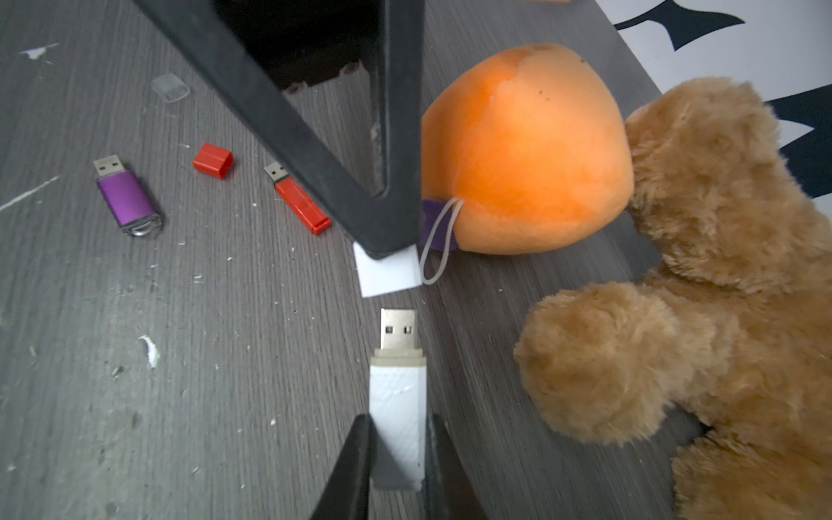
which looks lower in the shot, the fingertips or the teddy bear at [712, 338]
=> the fingertips
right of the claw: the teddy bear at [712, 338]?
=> yes
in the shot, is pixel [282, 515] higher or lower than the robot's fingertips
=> lower
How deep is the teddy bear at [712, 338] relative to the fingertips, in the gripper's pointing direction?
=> approximately 4.4 cm
